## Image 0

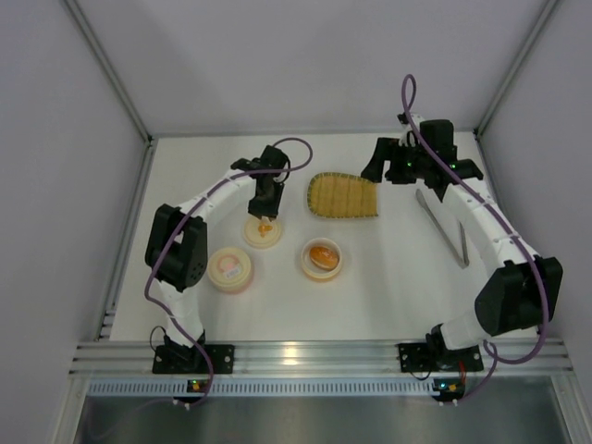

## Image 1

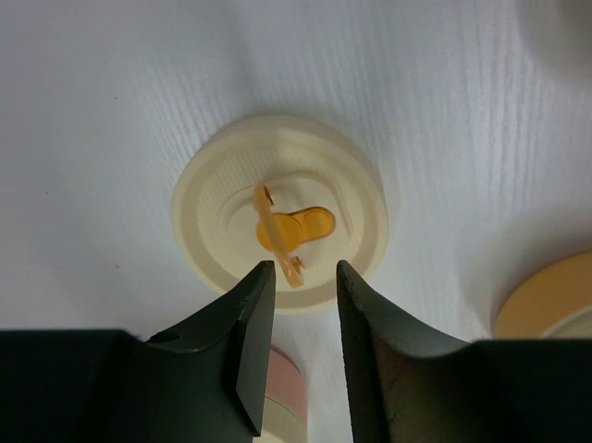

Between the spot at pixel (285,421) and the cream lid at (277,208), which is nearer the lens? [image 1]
the cream lid at (277,208)
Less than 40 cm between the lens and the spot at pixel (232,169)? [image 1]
yes
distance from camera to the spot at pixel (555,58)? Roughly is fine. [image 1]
16 cm
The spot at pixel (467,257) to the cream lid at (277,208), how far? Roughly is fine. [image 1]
12 cm
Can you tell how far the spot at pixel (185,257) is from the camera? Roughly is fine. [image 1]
21 cm
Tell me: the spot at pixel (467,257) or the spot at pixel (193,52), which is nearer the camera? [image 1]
the spot at pixel (193,52)
